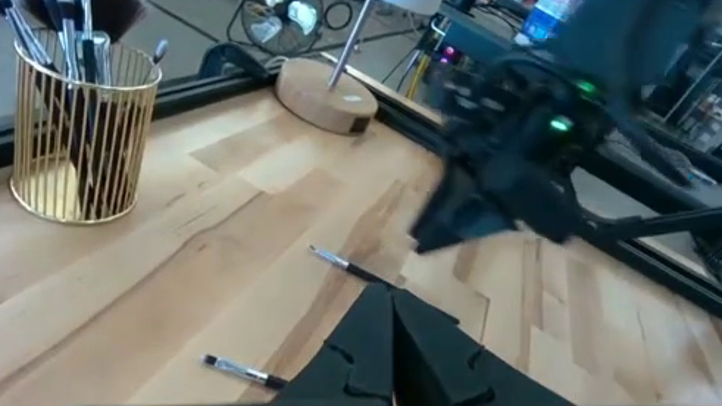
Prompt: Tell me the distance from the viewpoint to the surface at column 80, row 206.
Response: About 0.309 m from the camera.

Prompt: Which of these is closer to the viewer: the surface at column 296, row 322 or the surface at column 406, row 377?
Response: The surface at column 406, row 377.

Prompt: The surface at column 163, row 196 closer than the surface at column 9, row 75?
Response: yes

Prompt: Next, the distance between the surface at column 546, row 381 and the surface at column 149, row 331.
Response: I get 0.308 m.

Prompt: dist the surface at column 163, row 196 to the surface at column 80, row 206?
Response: ~0.070 m

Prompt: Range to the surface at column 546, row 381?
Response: Its depth is about 0.387 m.

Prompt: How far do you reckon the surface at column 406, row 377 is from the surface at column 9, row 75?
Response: Roughly 2.312 m.

